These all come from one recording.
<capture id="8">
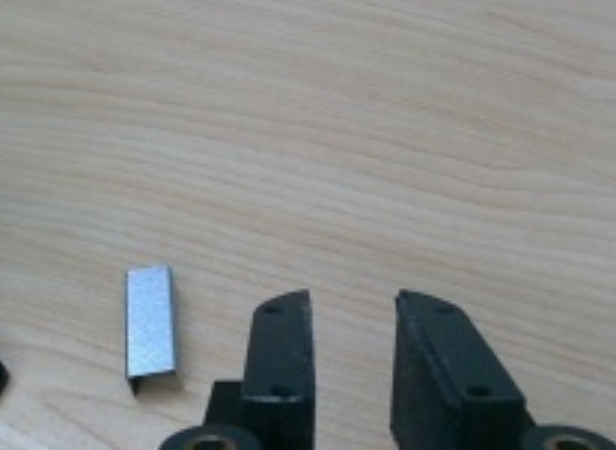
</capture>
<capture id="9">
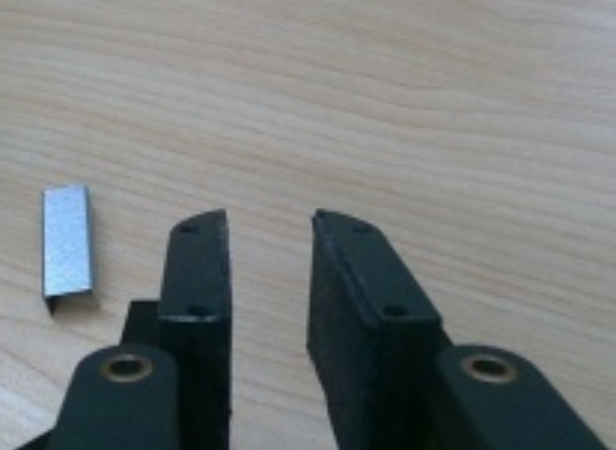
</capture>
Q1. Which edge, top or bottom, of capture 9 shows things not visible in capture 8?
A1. Bottom

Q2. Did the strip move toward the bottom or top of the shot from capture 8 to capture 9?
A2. Top

